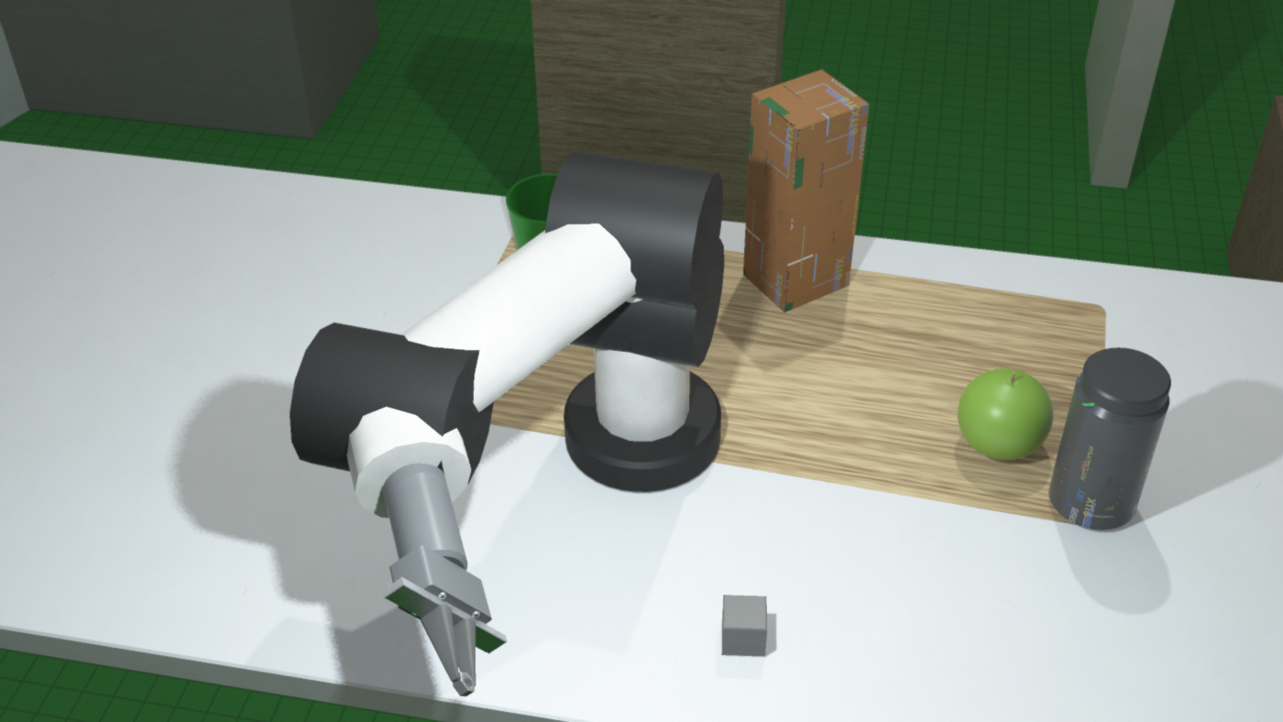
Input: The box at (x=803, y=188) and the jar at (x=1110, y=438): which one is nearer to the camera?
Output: The jar
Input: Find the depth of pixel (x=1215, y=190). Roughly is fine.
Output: 125 in
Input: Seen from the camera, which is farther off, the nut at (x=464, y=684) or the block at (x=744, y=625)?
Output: The block
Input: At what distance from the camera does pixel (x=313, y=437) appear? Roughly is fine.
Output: 40 in
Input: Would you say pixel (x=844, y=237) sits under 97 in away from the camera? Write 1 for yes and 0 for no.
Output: 1
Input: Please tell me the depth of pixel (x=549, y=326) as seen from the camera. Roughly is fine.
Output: 42 in
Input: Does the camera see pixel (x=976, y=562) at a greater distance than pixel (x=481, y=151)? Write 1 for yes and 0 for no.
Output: 0
